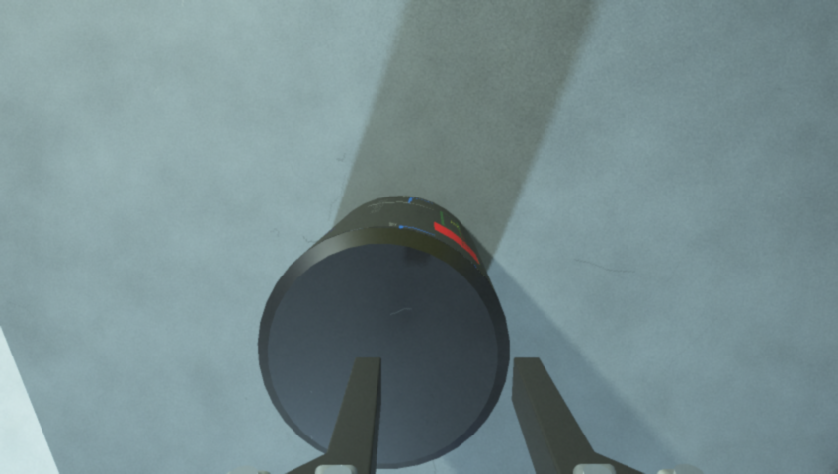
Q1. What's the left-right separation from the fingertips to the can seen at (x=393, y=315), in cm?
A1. Left 1.4 cm.

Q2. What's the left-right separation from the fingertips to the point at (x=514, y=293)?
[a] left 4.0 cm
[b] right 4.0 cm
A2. b

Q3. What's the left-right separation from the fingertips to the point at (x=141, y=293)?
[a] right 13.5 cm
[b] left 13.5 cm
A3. b

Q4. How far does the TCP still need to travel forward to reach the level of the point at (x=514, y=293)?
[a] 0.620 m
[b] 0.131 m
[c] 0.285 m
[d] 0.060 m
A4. b

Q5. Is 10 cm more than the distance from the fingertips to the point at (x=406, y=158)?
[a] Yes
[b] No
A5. b

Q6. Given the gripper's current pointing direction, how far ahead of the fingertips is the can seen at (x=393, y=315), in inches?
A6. 1.0 in.

